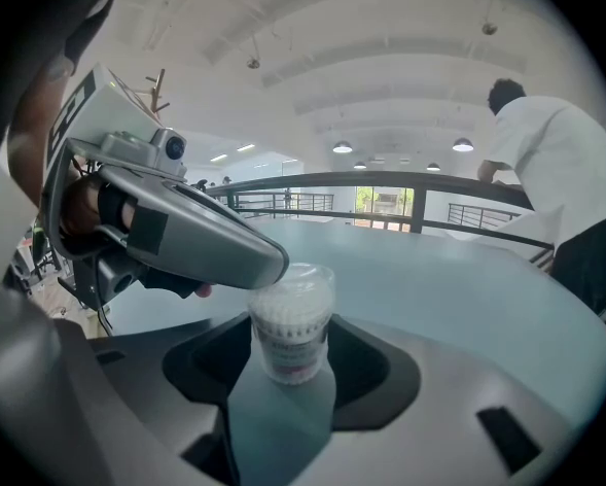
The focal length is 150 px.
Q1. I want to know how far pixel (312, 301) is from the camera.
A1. 0.08 m

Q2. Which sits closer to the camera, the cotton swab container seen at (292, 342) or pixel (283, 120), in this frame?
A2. the cotton swab container seen at (292, 342)

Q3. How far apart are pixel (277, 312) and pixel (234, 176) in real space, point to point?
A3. 6.32 m

